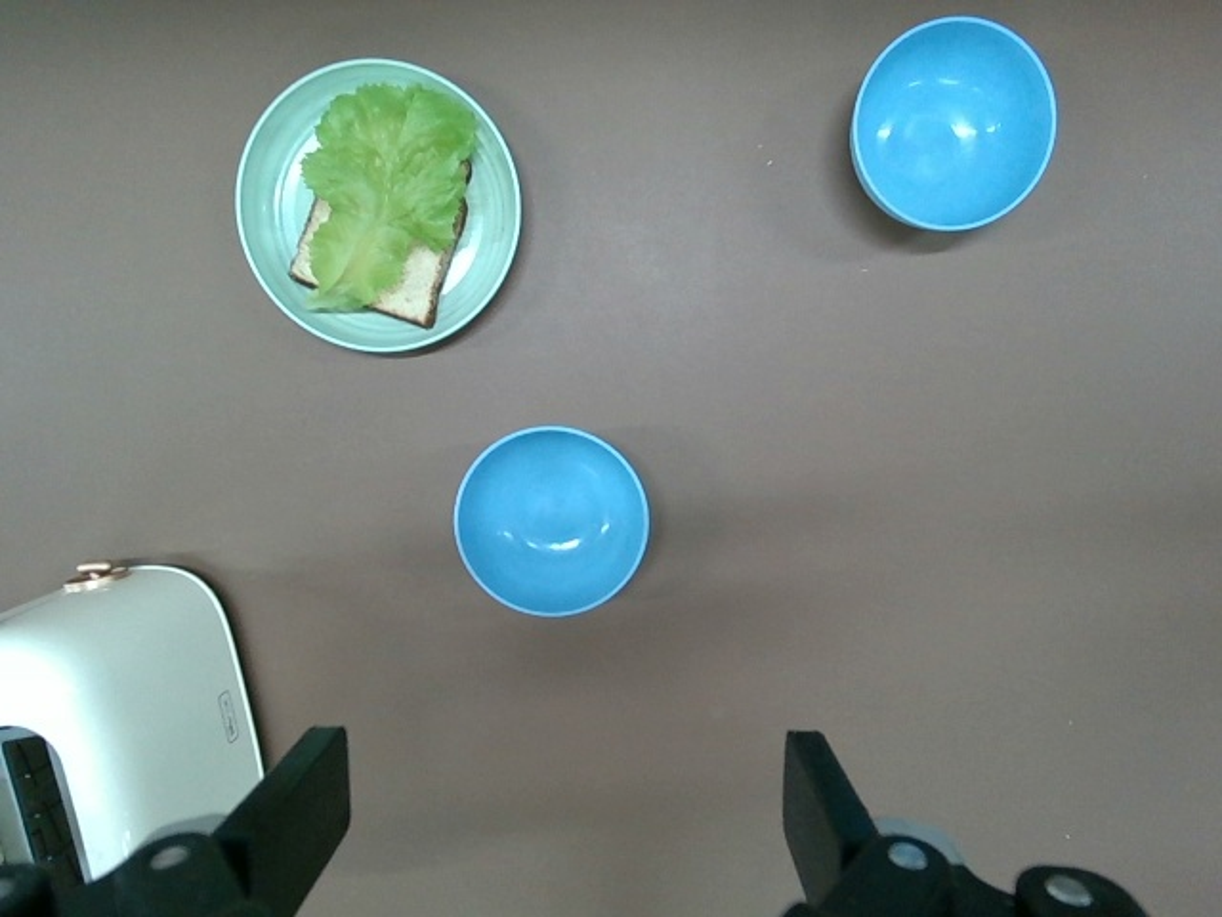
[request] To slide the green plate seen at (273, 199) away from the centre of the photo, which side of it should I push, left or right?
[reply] right
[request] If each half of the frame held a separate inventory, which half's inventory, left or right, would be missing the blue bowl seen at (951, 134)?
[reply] left
